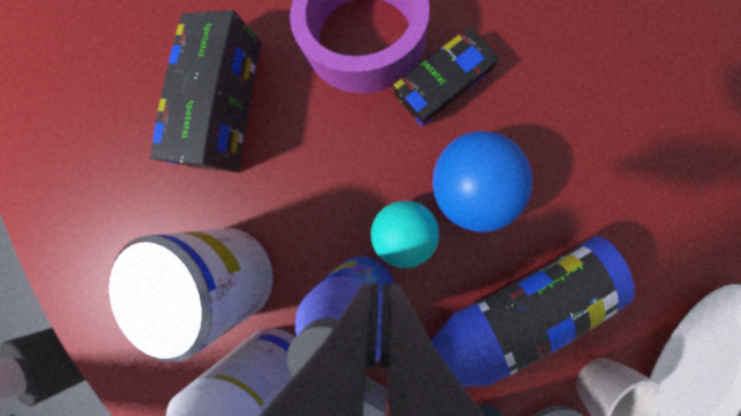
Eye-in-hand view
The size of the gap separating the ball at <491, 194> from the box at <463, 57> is 2.5 cm.
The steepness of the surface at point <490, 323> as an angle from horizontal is 44 degrees.
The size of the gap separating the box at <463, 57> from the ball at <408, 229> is 5.7 cm.
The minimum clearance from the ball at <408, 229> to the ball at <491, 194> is 0.7 cm.
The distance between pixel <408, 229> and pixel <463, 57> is 12.9 cm.
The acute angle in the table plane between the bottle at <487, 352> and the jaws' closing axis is 27 degrees.
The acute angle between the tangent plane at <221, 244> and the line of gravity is 0 degrees.
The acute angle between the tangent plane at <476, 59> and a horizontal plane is 0 degrees.
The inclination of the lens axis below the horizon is 85 degrees.
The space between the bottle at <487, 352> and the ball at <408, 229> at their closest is 4.3 cm.
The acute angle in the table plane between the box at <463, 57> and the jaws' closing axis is 41 degrees.
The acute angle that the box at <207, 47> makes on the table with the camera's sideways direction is 84 degrees.
